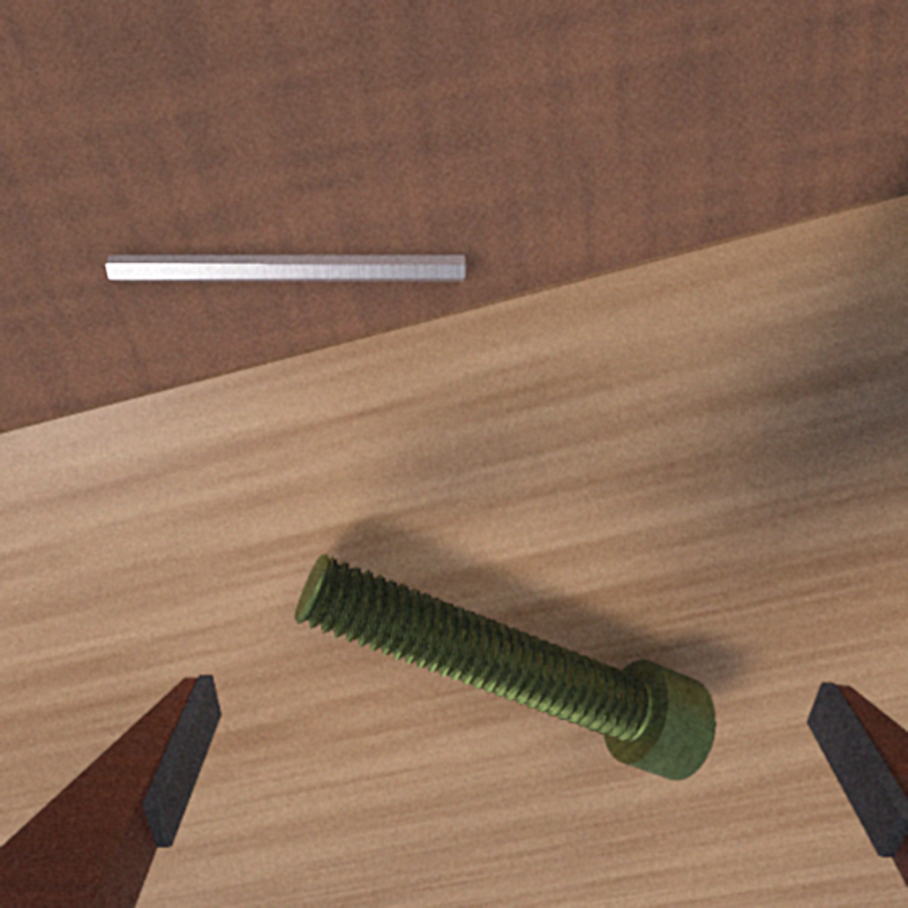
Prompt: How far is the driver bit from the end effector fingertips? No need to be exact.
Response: About 8 cm.

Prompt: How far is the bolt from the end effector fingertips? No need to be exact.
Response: About 4 cm.

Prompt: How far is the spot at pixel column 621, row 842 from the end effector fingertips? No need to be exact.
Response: About 14 cm.

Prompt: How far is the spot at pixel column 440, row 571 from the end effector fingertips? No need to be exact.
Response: About 5 cm.

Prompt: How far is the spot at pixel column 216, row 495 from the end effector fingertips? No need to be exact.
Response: About 8 cm.

